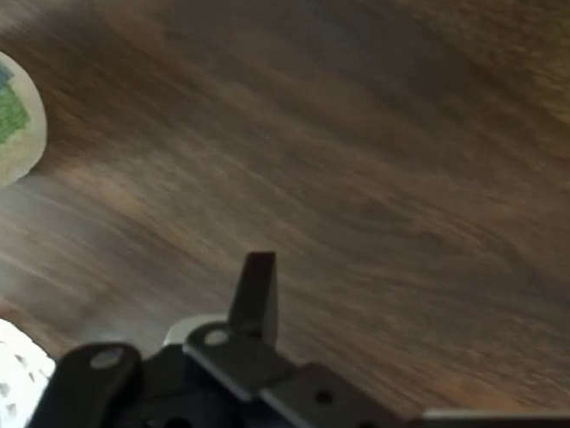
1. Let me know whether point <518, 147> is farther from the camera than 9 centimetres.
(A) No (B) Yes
(B) Yes
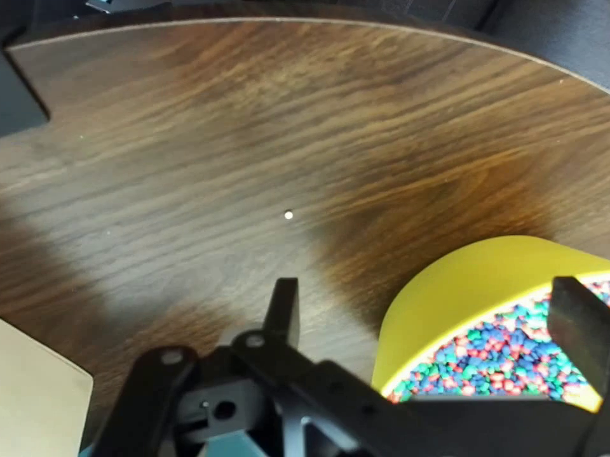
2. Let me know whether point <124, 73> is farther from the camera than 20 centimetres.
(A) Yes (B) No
(B) No
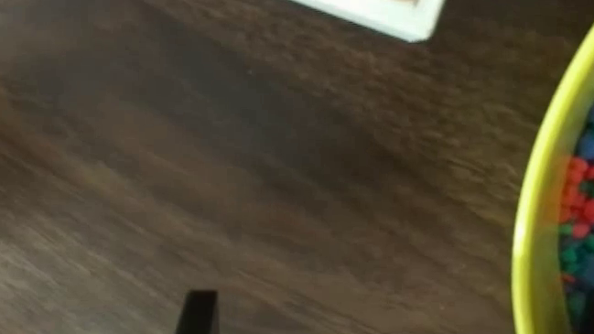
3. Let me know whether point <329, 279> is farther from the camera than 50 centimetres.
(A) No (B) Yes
(A) No
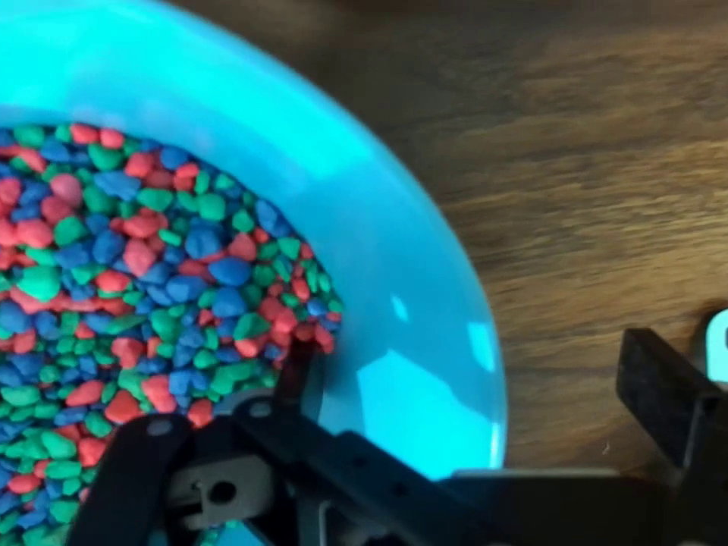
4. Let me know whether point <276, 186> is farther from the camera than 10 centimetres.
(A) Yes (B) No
(A) Yes
